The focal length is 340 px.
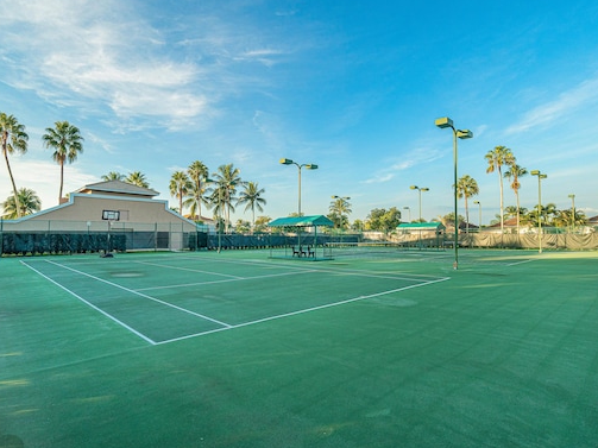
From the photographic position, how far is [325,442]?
278 centimetres

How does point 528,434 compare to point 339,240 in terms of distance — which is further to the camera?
point 339,240

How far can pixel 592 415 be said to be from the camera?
327 centimetres

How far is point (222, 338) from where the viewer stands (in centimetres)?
571

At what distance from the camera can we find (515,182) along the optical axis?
5412 centimetres

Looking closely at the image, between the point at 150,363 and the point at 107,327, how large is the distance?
2476 mm

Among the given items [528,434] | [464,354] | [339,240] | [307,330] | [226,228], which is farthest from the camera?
[226,228]

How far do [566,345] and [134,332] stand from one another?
7.23m

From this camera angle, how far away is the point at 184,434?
2.88m

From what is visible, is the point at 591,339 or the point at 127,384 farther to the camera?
the point at 591,339

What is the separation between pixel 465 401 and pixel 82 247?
3615 cm

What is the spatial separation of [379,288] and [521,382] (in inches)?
282

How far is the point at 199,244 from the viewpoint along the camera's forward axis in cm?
4054

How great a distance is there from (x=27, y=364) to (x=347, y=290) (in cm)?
816

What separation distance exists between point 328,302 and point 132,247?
32.1m

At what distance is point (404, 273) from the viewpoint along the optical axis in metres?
15.3

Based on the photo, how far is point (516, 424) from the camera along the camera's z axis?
307 cm

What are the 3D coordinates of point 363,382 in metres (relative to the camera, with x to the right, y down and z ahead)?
(0.75, 1.87, 3.98)

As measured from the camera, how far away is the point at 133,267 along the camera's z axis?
1855cm

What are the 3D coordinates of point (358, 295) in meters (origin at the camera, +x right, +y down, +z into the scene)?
(1.72, 2.10, 9.87)

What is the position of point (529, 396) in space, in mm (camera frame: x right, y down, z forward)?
(2452, 1844, 3650)

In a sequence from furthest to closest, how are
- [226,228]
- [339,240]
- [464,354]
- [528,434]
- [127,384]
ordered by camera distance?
[226,228] → [339,240] → [464,354] → [127,384] → [528,434]

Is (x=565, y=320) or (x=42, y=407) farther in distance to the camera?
(x=565, y=320)
